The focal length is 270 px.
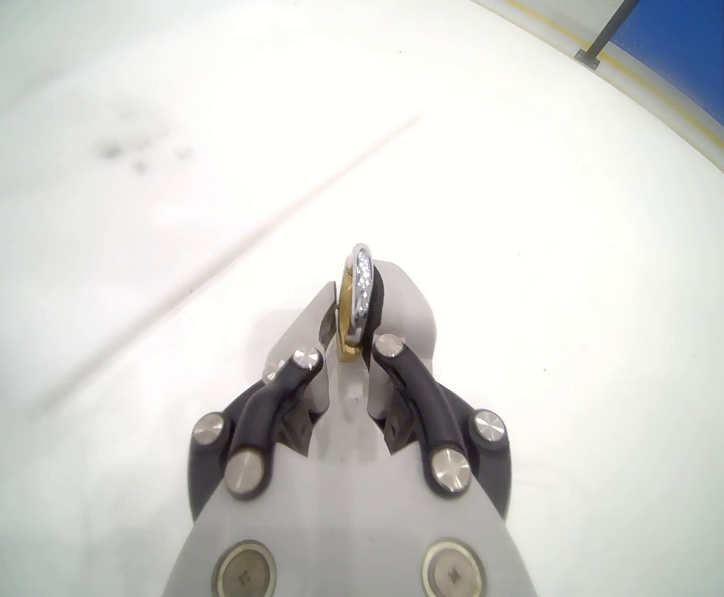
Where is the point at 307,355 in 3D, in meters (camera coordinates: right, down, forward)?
(-0.014, 0.021, 0.077)

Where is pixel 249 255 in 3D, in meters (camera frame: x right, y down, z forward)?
(-0.061, -0.015, 0.155)

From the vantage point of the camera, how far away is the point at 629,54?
120.6cm

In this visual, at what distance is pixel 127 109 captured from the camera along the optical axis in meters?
0.182

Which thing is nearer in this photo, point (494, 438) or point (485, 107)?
point (494, 438)

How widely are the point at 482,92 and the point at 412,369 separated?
258mm

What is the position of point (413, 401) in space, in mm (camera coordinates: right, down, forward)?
(15, 31, 70)

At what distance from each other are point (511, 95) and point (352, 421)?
0.938ft

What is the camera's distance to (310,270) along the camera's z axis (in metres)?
0.156

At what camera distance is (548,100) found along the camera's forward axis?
0.233m

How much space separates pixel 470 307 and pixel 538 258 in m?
0.064

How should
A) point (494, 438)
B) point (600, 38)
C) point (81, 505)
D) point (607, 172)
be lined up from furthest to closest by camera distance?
point (600, 38) → point (607, 172) → point (81, 505) → point (494, 438)

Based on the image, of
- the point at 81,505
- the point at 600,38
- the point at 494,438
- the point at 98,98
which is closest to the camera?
the point at 494,438

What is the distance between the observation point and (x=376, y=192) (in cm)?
18.0

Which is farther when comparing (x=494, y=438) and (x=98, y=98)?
(x=98, y=98)

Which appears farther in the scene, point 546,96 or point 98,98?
point 546,96

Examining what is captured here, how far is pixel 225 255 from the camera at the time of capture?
0.503 feet

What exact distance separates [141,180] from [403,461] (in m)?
0.205

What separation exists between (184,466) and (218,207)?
0.137m

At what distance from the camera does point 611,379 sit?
0.155 m

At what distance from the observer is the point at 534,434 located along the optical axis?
0.464 ft

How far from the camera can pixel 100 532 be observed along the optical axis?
0.103 metres

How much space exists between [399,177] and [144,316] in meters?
0.172
